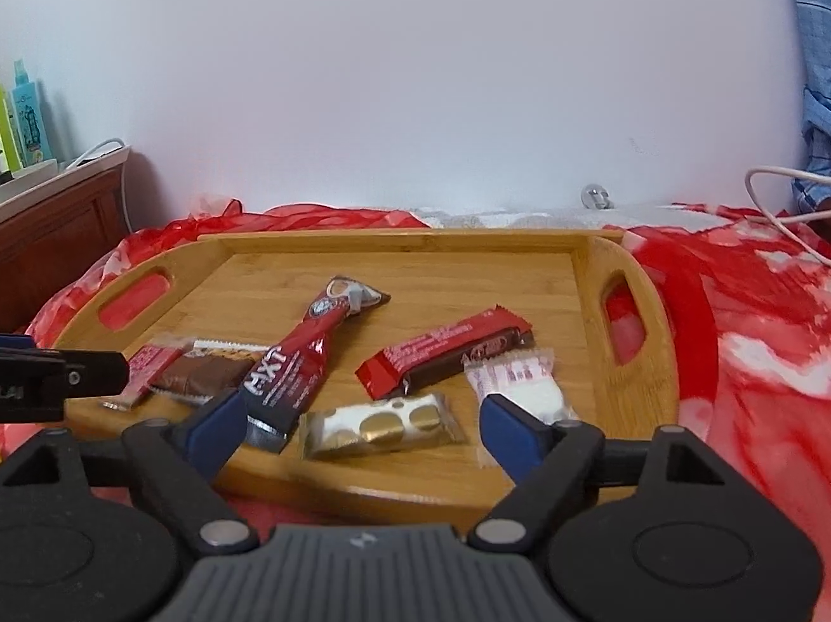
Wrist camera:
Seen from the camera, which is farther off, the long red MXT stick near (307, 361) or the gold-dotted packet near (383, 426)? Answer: The long red MXT stick
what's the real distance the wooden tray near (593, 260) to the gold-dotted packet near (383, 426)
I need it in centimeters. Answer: 19.5 cm
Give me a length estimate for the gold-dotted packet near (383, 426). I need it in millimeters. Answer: 65 mm
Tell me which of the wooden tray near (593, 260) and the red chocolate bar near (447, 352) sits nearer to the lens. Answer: The red chocolate bar
